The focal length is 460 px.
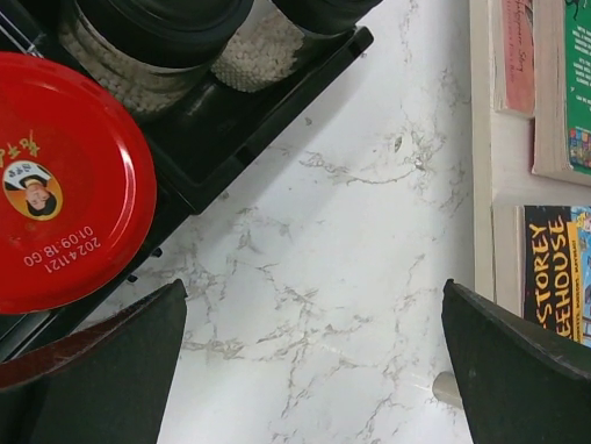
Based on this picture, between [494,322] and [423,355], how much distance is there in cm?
27.3

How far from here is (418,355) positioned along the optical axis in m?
0.354

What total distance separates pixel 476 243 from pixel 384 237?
0.067 metres

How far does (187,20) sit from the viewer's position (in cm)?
16.1

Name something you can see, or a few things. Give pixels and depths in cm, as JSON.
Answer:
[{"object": "jar", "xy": [36, 178], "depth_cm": 11.7}]

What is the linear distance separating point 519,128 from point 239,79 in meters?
0.203

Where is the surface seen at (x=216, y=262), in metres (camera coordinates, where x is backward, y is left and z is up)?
(-0.282, 0.048, -0.025)

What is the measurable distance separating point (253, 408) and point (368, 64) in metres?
0.258

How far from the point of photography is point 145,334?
118 mm

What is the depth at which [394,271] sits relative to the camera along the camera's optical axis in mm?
347

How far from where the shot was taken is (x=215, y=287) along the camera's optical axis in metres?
0.280

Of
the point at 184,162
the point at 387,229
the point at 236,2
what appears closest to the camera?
the point at 236,2

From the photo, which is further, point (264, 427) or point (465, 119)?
point (465, 119)

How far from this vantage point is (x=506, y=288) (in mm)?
294

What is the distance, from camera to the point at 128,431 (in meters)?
0.106

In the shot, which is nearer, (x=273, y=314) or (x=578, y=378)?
(x=578, y=378)

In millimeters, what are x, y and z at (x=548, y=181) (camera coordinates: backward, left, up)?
(-335, -193, 31)

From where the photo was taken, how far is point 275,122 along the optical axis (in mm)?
213
